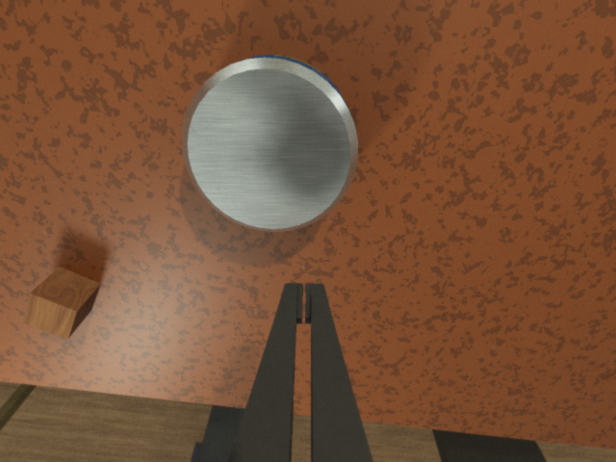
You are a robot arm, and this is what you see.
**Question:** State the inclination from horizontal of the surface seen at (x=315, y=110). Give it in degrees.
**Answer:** roughly 0 degrees

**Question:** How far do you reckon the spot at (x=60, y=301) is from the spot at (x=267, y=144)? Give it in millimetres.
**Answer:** roughly 174 mm

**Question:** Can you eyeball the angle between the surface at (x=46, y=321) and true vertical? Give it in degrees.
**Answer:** roughly 90 degrees

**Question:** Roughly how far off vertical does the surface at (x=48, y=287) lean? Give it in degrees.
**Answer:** roughly 0 degrees

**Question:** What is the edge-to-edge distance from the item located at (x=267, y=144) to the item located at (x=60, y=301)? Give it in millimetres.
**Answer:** roughly 123 mm

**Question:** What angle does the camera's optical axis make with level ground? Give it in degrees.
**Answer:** roughly 61 degrees

